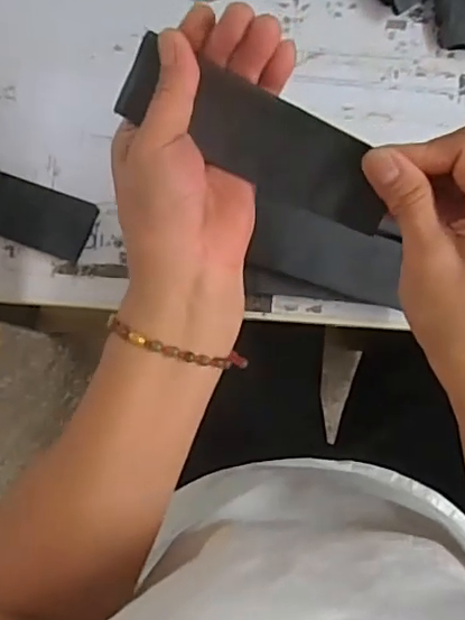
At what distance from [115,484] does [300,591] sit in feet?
0.396

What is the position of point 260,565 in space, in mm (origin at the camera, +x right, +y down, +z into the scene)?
(12, 112, 278)

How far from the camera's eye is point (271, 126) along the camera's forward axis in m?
0.336

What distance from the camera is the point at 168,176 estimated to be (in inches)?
12.52

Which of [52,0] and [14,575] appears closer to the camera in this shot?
[14,575]

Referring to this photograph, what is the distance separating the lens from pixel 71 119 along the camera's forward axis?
1.703 feet

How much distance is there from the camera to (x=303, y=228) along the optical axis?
46.4cm

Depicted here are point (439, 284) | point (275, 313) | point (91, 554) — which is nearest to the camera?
point (439, 284)

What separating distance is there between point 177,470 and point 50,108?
0.312 m

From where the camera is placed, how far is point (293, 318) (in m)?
0.496

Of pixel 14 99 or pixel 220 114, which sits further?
pixel 14 99

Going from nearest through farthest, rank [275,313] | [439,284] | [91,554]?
[439,284] < [91,554] < [275,313]

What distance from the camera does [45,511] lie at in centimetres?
32.5

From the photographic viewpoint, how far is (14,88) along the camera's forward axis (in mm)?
522

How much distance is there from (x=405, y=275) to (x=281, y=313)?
0.620ft

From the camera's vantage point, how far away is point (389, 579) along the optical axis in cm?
27.5

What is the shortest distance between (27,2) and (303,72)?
22.0 cm

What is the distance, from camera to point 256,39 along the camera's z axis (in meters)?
0.314

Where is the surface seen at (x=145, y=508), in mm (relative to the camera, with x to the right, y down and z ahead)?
(-47, 107, 349)

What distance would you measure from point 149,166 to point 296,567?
0.644 feet

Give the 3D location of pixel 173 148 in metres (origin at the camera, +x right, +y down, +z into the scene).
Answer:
(-0.028, -0.078, 0.323)

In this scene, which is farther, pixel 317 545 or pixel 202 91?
pixel 202 91

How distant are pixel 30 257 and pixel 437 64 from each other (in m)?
0.346
